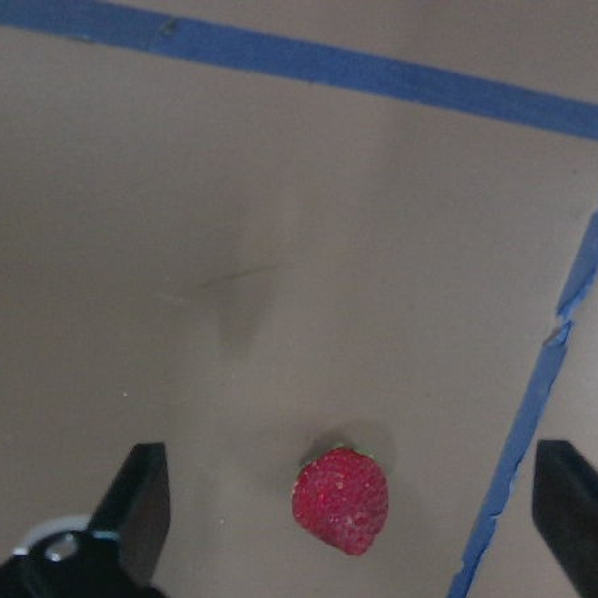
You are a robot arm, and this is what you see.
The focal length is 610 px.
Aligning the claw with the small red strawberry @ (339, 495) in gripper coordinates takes 0.1 centimeters to the left and 2.6 centimeters down.
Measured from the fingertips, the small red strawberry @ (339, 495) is 3.8 centimeters away.
